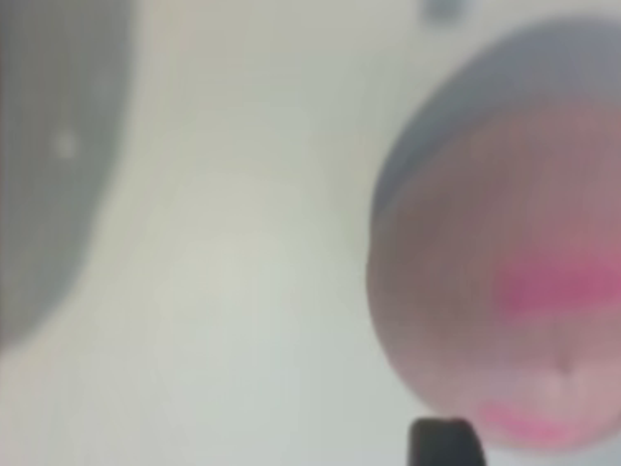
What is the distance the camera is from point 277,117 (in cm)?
13.4

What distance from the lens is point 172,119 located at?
13.4 centimetres

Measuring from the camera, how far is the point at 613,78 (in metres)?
0.134

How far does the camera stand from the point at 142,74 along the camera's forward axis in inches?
5.16

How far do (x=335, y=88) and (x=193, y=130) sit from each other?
24mm

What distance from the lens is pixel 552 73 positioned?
135 mm

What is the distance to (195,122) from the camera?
0.439 ft

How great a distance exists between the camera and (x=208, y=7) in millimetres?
126

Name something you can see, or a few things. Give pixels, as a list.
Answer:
- peach [549, 275]

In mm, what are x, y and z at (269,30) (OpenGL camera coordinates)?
(-6, 31, -127)

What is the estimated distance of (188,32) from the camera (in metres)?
0.127

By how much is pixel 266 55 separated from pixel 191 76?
0.040ft

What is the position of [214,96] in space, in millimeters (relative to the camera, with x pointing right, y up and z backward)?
(-15, 21, -132)

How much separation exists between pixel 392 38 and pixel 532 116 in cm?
2.7
